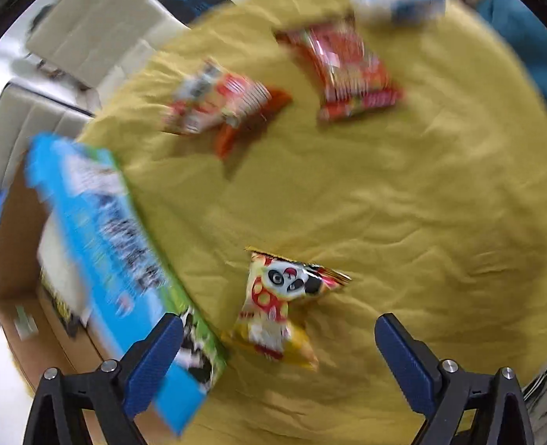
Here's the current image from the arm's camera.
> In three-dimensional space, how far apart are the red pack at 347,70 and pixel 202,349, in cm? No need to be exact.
Approximately 26 cm.
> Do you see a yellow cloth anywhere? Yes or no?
Yes.
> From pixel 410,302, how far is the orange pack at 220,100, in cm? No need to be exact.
Approximately 21 cm.
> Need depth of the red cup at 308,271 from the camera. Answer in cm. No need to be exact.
Can't see any red cup.
